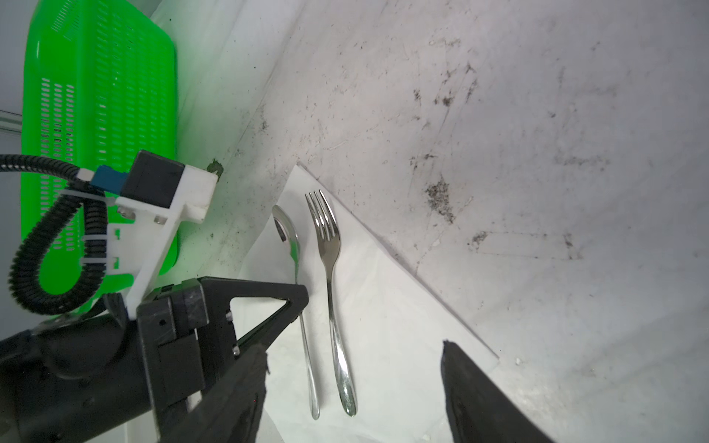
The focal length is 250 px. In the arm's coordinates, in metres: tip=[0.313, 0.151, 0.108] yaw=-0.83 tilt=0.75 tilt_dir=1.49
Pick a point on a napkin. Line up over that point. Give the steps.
Napkin: at (397, 325)
Where the gripper would land: (417, 300)
Offset right in the picture ≈ -0.015 m
Offset up in the picture ≈ -0.018 m
Picture right, in the arm's axes = (cos(yaw), sin(yaw)) = (cos(-0.83), sin(-0.83)) = (0.675, -0.738)
Picture up, in the arm's axes = (-sin(yaw), cos(yaw)) = (0.738, 0.675)
Move = offset right × picture right + offset up × picture up = -0.015 × (0.675, -0.738) + (-0.018) × (0.738, 0.675) = (-0.023, -0.001) m
Target = tip + move = (0.313, 0.151) + (-0.023, -0.001) = (0.290, 0.150) m
Length of the move = √((-0.023)² + (-0.001)²) = 0.023 m
Lined up before the move (within 0.02 m)? 0.023 ≥ 0.02, so no
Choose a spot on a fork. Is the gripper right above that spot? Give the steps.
Fork: at (323, 217)
Where the gripper would land: (417, 300)
Offset right in the picture ≈ -0.079 m
Offset up in the picture ≈ 0.055 m
Picture right, in the arm's axes = (cos(yaw), sin(yaw)) = (cos(-0.83), sin(-0.83)) = (0.675, -0.738)
Picture up, in the arm's axes = (-sin(yaw), cos(yaw)) = (0.738, 0.675)
Move = offset right × picture right + offset up × picture up = -0.079 × (0.675, -0.738) + 0.055 × (0.738, 0.675) = (-0.013, 0.095) m
Target = tip + move = (0.313, 0.151) + (-0.013, 0.095) = (0.300, 0.246) m
Length of the move = √((-0.013)² + 0.095²) = 0.096 m
Lined up (within 0.02 m)? 0.096 ≥ 0.02, so no
